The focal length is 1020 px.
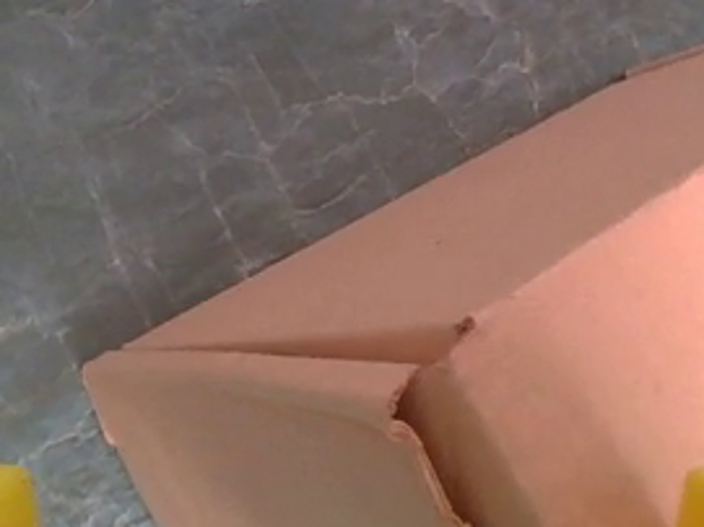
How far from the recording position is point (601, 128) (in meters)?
0.181

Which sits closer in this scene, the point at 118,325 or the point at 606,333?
the point at 606,333

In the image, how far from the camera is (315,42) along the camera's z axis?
0.686ft

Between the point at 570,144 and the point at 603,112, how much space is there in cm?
2.8

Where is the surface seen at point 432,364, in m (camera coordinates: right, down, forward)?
(0.008, 0.009, 0.098)

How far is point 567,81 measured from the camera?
0.804 feet

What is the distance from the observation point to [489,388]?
3.85 inches

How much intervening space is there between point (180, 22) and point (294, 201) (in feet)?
0.137

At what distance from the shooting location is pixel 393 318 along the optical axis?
113 millimetres

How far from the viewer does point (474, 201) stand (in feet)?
0.555

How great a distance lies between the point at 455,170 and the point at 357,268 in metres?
0.076

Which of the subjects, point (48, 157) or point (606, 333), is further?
point (48, 157)

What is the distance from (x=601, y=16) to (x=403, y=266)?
0.140 metres

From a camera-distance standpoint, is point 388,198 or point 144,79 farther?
point 388,198

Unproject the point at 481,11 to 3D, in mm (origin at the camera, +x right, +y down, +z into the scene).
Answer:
(30, -58, 232)

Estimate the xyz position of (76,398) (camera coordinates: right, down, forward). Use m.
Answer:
(-0.047, 0.023, 0.179)

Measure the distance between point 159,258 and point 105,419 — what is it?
0.031 meters

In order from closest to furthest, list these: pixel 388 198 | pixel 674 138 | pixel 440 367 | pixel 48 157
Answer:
pixel 440 367 → pixel 674 138 → pixel 48 157 → pixel 388 198

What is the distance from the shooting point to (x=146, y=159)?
18.9cm

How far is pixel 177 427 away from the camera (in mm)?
150

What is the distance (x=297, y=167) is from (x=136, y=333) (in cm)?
4.6

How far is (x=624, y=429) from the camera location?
10.4cm

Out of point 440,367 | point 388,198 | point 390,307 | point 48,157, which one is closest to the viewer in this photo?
point 440,367
